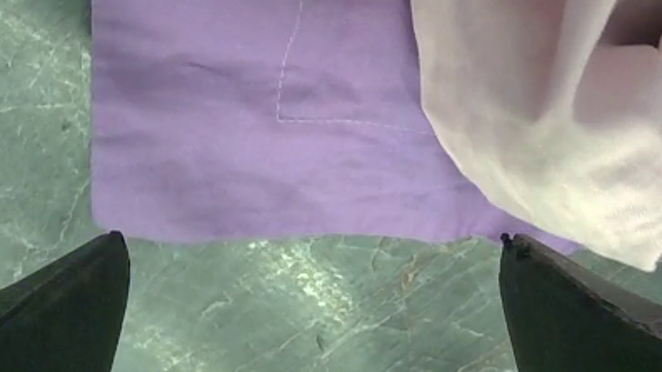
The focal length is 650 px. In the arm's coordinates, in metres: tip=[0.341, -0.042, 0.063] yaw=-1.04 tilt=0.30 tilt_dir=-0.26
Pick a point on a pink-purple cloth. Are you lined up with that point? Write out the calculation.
Pink-purple cloth: pixel (255, 32)
Spot straight below the gripper: (273, 130)
Offset right in the picture ≈ -0.003 m
Offset up in the picture ≈ 0.032 m
Picture right, in the arm's axes = (cos(yaw), sin(yaw)) = (cos(-1.04), sin(-1.04)) = (0.506, -0.862)
Picture up, in the arm's axes = (-sin(yaw), cos(yaw)) = (0.862, 0.506)
Move = offset right × picture right + offset up × picture up = -0.003 × (0.506, -0.862) + 0.032 × (0.862, 0.506) = (0.026, 0.019) m
Target = tip + move = (0.341, -0.042) + (0.026, 0.019) = (0.367, -0.023) m
Length of the move = √(0.026² + 0.019²) = 0.032 m
Lined up (within 0.02 m)? 0.032 ≥ 0.02, so no
